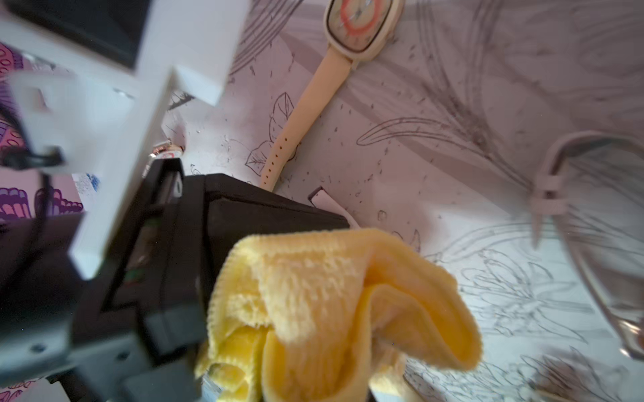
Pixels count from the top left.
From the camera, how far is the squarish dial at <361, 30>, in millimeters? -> 105mm
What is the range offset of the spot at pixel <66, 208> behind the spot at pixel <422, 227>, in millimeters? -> 396mm
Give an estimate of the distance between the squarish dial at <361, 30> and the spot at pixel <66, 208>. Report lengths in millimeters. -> 735mm
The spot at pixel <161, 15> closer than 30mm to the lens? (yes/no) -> no
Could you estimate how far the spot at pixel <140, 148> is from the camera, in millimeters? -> 64mm
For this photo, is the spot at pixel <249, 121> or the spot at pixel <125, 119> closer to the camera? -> the spot at pixel <125, 119>
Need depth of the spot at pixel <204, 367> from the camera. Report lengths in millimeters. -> 72mm
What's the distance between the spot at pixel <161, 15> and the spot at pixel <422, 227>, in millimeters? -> 132mm
